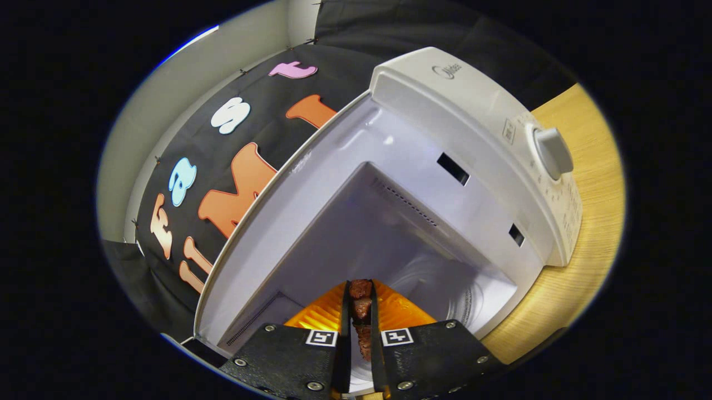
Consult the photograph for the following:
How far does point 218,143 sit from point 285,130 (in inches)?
12.03

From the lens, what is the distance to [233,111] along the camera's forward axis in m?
0.518

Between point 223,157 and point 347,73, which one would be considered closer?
point 223,157

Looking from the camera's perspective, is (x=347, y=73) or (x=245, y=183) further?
(x=347, y=73)

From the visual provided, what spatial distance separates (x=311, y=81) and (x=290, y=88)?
95mm

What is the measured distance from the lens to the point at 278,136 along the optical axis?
507 millimetres

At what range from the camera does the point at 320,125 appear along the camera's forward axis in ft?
1.707

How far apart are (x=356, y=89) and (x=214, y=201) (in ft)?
2.292

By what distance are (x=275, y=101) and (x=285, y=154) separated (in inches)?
11.81

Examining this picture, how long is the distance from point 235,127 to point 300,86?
0.323 metres

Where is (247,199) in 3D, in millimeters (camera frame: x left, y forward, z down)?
(341, 474, -16)

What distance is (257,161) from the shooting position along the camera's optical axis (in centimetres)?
49.1

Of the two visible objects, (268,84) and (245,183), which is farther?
(268,84)

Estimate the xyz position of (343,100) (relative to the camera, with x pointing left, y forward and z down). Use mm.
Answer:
(51, 539, -431)

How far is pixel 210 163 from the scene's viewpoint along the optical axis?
481mm

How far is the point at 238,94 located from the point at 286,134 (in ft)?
1.599

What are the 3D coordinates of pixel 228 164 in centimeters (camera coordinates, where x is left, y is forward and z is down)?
(45.2, 48.5, -16.1)

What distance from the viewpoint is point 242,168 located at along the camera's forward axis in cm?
48.5

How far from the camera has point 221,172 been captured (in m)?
0.479

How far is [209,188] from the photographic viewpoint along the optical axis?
0.468 m

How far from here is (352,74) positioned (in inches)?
21.91
